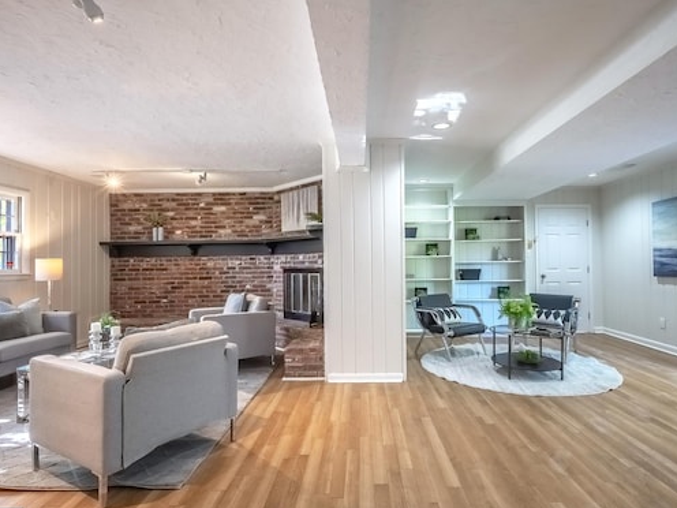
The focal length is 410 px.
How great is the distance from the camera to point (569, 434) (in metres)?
2.83

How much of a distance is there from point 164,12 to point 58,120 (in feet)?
7.54

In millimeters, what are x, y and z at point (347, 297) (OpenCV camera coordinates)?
(101, 443, 4284)

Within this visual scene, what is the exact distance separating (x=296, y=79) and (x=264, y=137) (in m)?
1.44

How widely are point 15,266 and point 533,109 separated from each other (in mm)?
6106

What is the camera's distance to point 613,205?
619cm

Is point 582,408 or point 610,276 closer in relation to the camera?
point 582,408

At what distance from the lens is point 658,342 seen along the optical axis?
528 centimetres

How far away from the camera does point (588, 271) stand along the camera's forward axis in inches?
258

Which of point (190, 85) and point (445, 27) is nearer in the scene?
point (445, 27)

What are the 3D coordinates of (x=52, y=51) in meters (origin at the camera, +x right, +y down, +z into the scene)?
(-1.69, -1.21, 2.55)

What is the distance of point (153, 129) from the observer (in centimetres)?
399

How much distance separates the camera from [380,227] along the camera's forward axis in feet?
14.0

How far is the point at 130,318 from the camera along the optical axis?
6730mm

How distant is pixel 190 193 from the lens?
6919 millimetres

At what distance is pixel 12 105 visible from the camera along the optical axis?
3.45m

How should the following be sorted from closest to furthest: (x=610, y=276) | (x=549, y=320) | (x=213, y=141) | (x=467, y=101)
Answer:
1. (x=467, y=101)
2. (x=213, y=141)
3. (x=549, y=320)
4. (x=610, y=276)

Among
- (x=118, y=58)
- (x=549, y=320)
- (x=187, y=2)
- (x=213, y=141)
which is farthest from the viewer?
(x=549, y=320)

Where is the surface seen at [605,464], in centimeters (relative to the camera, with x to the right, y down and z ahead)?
(162, 127, 241)

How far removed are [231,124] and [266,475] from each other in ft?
9.60

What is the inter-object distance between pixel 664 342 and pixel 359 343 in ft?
13.7

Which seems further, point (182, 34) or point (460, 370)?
point (460, 370)

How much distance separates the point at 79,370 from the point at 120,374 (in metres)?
0.23
